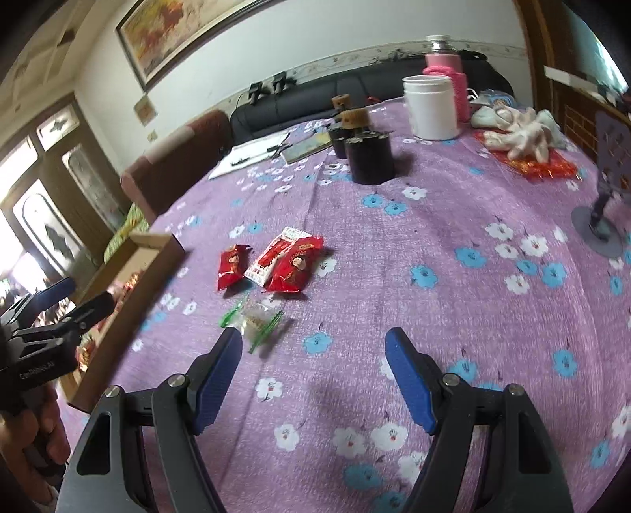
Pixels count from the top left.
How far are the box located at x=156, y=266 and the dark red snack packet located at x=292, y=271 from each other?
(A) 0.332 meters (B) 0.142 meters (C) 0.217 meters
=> C
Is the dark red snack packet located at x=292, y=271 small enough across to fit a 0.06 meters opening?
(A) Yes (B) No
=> A
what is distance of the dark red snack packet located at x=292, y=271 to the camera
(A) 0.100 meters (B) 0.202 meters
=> B
